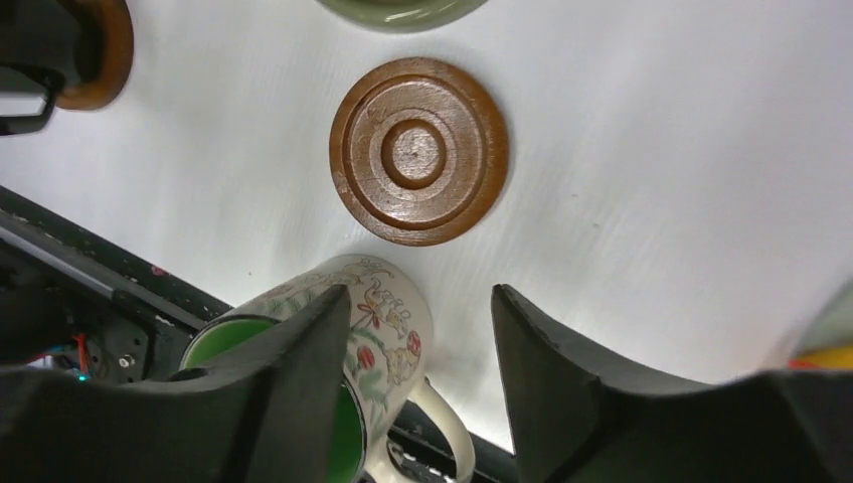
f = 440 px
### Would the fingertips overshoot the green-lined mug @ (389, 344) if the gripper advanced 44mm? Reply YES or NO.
YES.

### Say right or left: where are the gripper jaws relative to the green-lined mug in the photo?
Right.

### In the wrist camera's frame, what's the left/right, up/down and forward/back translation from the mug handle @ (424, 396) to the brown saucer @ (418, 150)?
Left: 4mm, then up: 145mm, then forward: 1mm.

